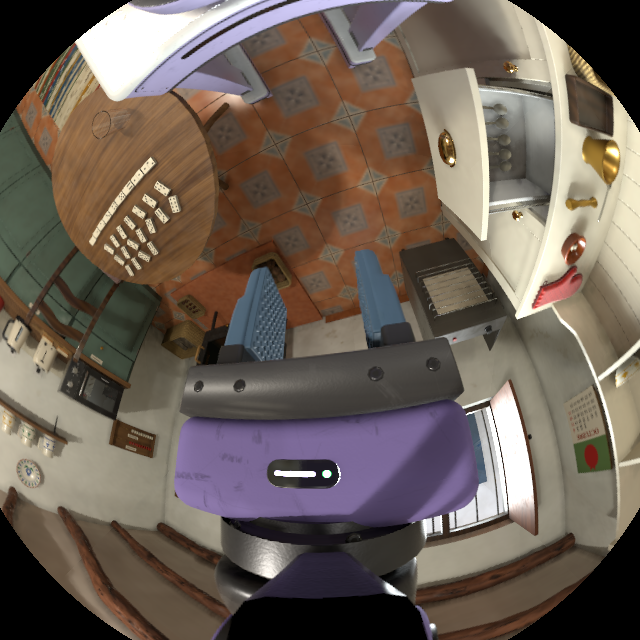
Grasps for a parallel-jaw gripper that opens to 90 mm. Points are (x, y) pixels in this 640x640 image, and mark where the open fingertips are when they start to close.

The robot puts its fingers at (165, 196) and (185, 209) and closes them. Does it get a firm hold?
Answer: No

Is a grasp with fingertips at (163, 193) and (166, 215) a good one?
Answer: No

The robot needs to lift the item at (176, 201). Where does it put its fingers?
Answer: [[167, 210], [183, 195]]

